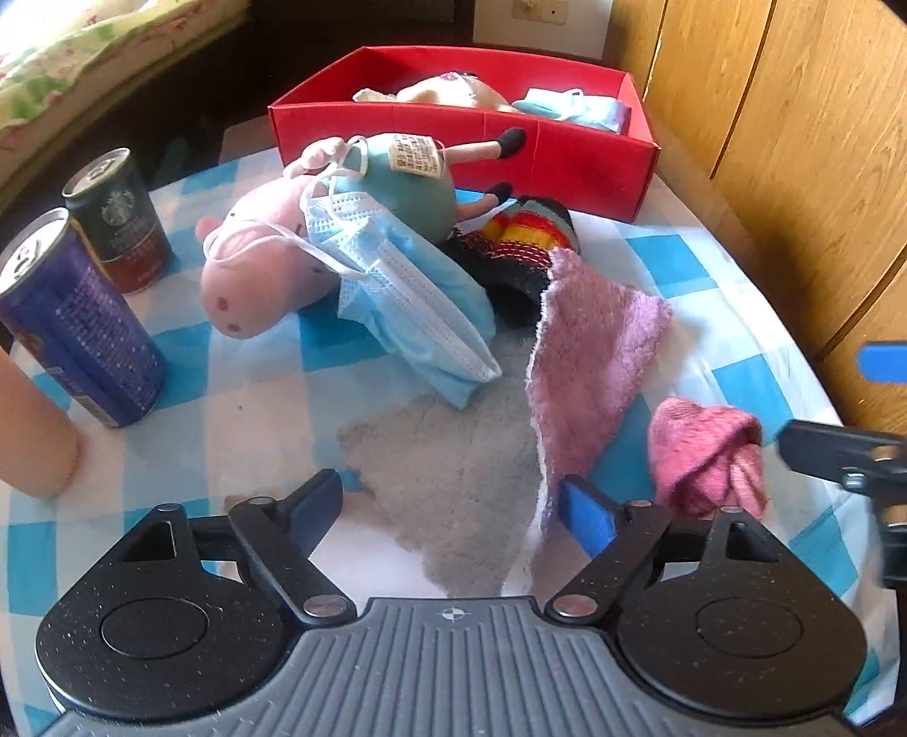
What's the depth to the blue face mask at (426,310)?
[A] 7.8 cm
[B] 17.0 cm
B
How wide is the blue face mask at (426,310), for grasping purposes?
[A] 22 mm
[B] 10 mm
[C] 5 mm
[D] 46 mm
D
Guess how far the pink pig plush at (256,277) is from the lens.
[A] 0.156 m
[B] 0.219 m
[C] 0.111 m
A
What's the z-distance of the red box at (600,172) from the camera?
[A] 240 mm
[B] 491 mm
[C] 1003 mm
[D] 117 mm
A
